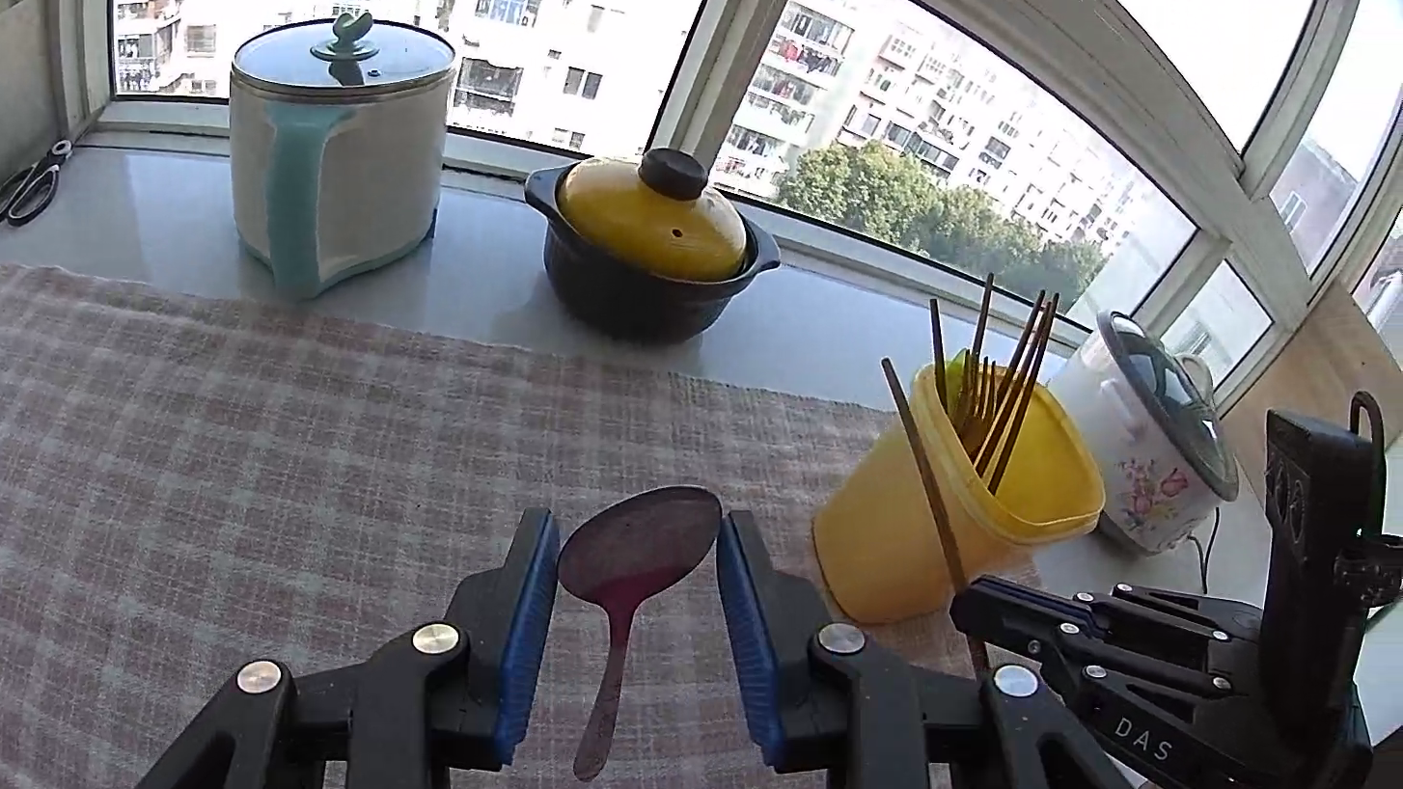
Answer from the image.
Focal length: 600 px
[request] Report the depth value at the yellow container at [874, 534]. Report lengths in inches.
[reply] about 12.1 inches
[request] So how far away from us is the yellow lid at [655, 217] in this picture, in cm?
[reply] about 39.3 centimetres
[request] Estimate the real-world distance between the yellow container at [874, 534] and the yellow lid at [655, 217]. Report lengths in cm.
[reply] about 24.6 centimetres
